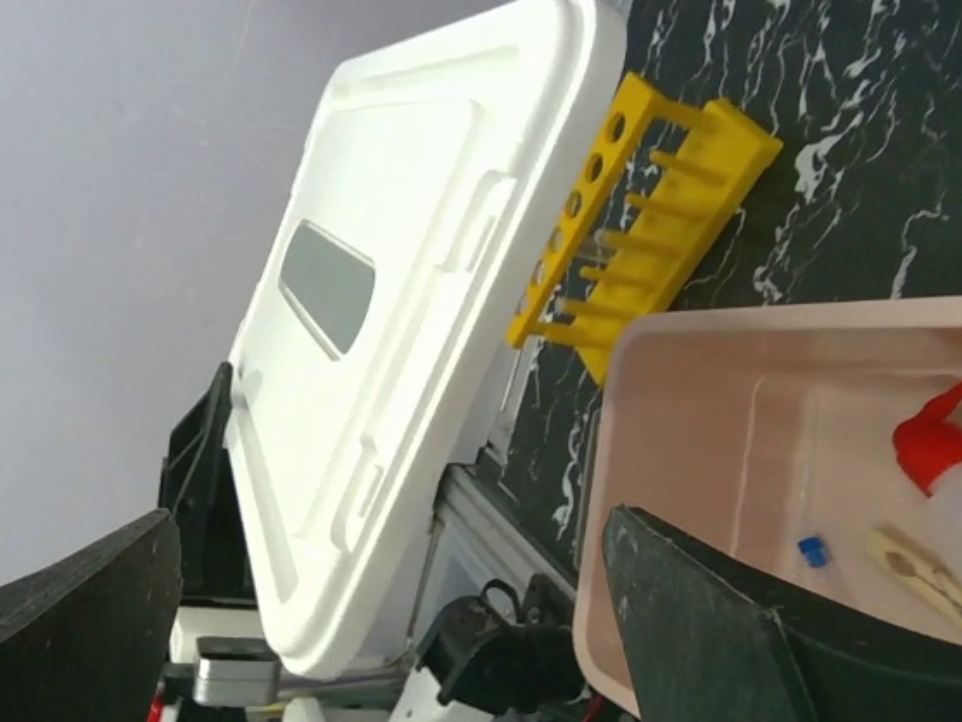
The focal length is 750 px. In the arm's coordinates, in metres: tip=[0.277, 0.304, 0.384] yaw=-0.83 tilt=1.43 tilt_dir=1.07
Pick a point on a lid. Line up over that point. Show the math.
Lid: pixel (935, 444)
Where the gripper would land: right of the picture
Gap right in the picture ≈ -0.074 m
Gap up in the picture ≈ 0.075 m
Picture right, in the arm's axes = (cos(yaw), sin(yaw)) = (cos(-0.83), sin(-0.83)) = (0.675, -0.738)
Picture up, in the arm's axes = (-sin(yaw), cos(yaw)) = (0.738, 0.675)
Move = gap right × picture right + gap up × picture up = -0.074 × (0.675, -0.738) + 0.075 × (0.738, 0.675) = (0.005, 0.105) m
New position = tip + move = (0.277, 0.304) + (0.005, 0.105) = (0.282, 0.409) m
Length of the move = √(0.005² + 0.105²) = 0.105 m
Lined up already (within 0.02 m)? 0.105 ≥ 0.02, so no
